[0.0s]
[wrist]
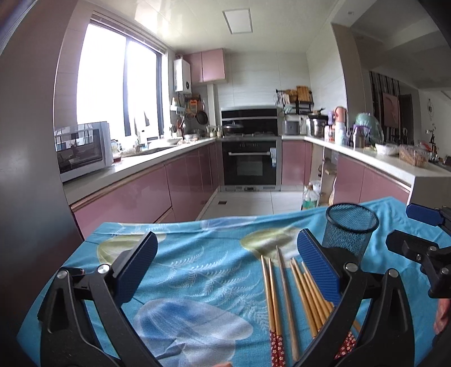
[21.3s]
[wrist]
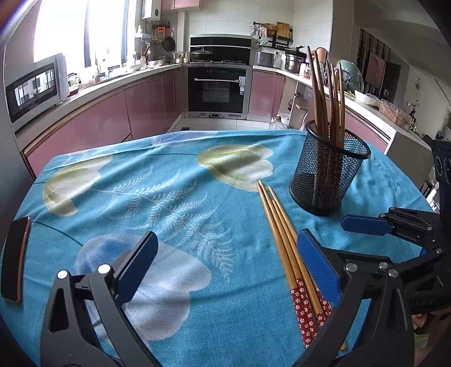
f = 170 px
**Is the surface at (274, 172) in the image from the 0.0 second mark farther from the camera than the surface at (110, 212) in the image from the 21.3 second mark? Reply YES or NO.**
YES

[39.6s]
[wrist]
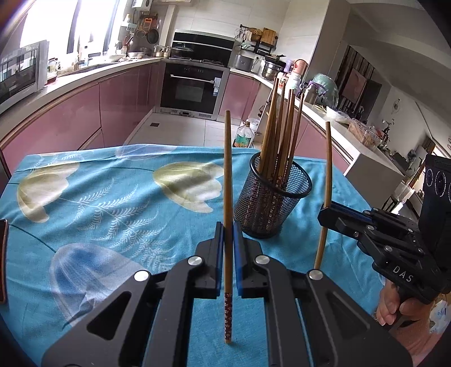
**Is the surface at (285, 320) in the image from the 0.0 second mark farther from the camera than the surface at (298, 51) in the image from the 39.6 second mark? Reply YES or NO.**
NO

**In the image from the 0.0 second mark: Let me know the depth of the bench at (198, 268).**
0.26 m

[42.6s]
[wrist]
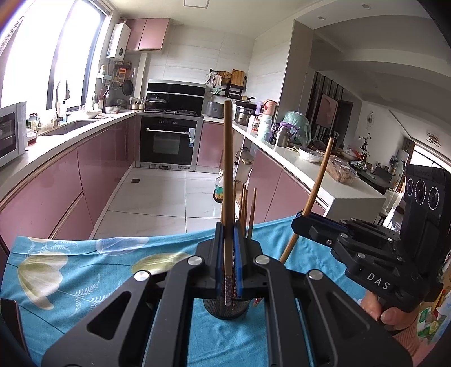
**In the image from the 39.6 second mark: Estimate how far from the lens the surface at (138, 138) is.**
1.58 m

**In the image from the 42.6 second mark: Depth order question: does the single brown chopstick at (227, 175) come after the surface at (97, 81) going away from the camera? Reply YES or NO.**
NO

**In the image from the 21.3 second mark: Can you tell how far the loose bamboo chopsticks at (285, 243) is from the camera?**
0.16 m

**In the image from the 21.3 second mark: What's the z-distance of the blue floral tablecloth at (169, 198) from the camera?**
0.20 m

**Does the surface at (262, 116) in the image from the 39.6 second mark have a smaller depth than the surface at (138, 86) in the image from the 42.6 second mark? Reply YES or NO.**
YES

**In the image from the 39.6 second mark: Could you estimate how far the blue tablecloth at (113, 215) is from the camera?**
0.20 m

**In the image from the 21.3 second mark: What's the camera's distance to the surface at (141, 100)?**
1.04 m

